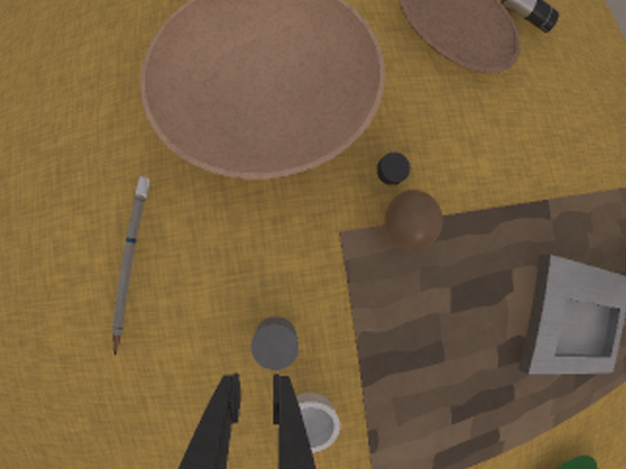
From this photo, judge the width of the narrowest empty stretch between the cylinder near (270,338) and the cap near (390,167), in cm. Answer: 12
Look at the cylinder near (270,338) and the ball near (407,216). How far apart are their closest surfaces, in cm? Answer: 9
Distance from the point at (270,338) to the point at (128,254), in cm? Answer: 12
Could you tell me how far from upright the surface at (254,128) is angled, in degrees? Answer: 90
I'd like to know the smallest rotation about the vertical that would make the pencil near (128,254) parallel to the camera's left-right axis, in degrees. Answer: 79
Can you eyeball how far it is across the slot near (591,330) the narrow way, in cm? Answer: 5
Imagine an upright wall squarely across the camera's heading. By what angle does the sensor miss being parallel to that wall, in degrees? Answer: 83
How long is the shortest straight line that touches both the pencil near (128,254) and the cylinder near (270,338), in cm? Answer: 10
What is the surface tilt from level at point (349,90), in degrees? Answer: 41
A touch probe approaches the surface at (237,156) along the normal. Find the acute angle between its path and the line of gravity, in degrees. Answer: 41
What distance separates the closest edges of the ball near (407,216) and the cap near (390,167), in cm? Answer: 1
